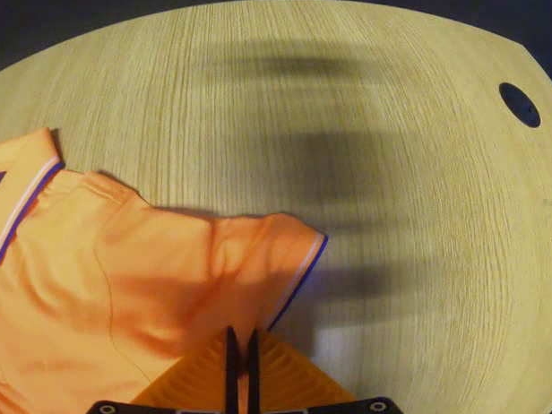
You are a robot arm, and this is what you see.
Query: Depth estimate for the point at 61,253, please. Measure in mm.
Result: About 141 millimetres.
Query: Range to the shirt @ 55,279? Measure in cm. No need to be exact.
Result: About 14 centimetres.
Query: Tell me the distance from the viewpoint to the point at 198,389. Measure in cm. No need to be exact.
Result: About 8 centimetres.
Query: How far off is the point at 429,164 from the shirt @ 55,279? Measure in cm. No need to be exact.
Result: About 25 centimetres.
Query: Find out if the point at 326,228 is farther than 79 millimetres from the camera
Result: Yes.
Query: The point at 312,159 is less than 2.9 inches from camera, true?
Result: No.
